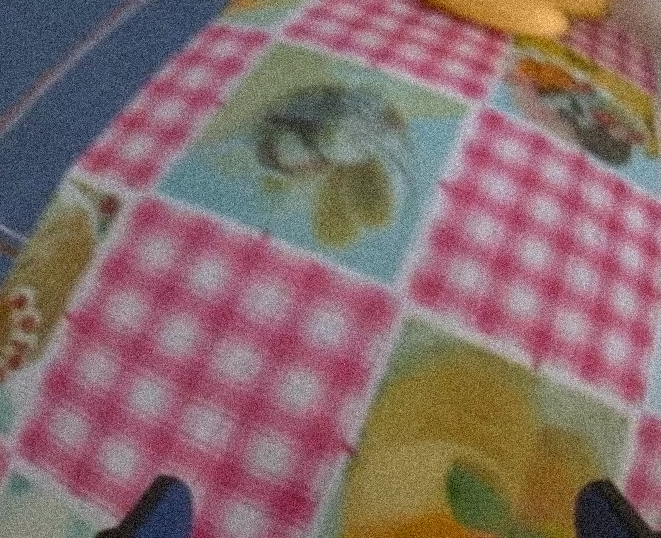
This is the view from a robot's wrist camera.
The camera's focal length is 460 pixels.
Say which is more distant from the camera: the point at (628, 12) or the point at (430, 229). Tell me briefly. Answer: It would be the point at (628, 12).
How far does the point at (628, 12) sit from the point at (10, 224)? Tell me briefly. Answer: roughly 45.7cm
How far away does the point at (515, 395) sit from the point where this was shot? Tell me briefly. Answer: 16.7cm or so.
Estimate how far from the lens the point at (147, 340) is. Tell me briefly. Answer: Roughly 16.8cm from the viewpoint.
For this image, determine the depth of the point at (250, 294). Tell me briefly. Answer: It's 17.8cm away.
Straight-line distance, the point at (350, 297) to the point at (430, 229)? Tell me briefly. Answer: Estimated: 4.8cm.
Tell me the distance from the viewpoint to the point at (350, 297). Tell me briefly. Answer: Depth: 18.0cm.
